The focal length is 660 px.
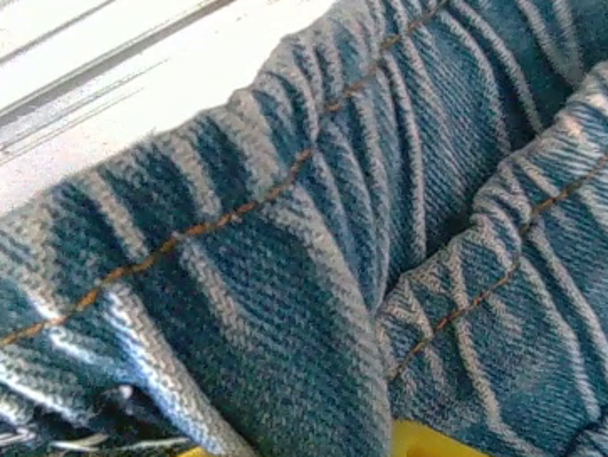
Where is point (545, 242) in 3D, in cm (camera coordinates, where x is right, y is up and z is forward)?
(4.0, -0.2, 10.7)

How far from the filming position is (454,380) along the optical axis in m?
0.104

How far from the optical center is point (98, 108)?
144 millimetres

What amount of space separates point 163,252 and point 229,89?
0.076 metres

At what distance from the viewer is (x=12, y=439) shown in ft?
0.309

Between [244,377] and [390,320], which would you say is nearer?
[244,377]

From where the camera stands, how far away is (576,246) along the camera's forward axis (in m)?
0.106

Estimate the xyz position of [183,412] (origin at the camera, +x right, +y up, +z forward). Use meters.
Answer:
(-0.013, -0.019, 0.071)

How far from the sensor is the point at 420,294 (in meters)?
0.106

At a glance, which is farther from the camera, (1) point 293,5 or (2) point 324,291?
(1) point 293,5

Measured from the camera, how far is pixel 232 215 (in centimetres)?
7.3

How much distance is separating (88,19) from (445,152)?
84mm

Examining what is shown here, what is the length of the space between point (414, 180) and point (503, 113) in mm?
23

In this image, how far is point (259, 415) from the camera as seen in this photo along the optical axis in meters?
0.072

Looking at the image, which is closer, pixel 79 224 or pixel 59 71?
pixel 79 224

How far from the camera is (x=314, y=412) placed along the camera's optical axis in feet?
0.234
